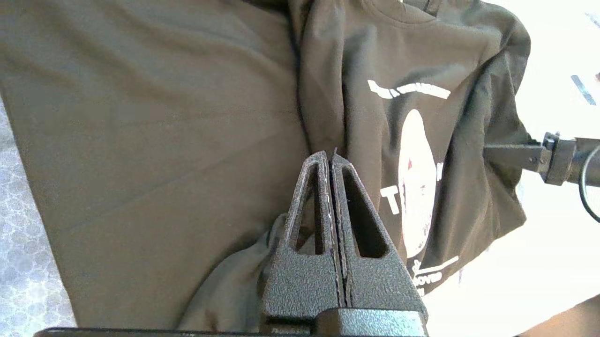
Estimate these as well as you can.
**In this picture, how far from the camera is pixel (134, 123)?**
17.5 cm

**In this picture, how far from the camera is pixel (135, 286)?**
17.0 cm

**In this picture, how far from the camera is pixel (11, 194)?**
15.2 cm

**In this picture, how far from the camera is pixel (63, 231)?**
15.7 cm

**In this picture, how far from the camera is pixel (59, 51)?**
15.9 cm

